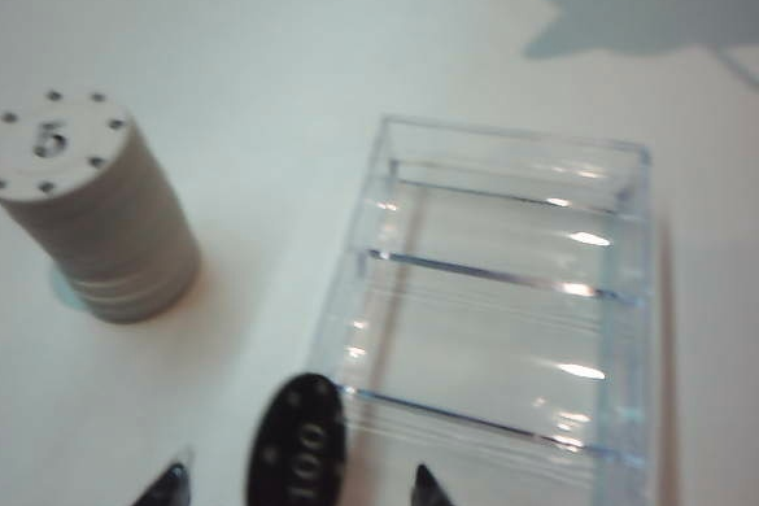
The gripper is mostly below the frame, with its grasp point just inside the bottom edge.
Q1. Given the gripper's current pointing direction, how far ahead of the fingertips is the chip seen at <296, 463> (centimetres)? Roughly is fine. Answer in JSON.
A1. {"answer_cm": 2}

